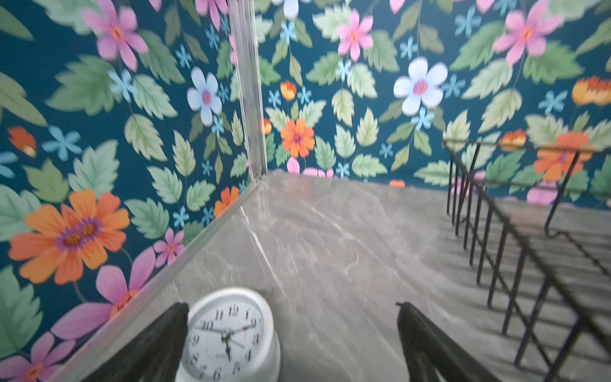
In this picture, how far from the camera is the point at 211,191?
Answer: about 44.6 cm
Checking: how far is the point at 136,125 from my camera right now?
Answer: about 29.0 cm
The point at 73,232 — depth?
Answer: about 23.8 cm
If I drew a straight line from the white clock at 231,334 to the point at 186,219, how long would it be?
Answer: about 27.3 cm
Depth estimate for the white clock at 231,334, please.
Answer: about 17.2 cm
Distance from camera to the point at 407,146: does it exceed 76 cm?
Answer: no
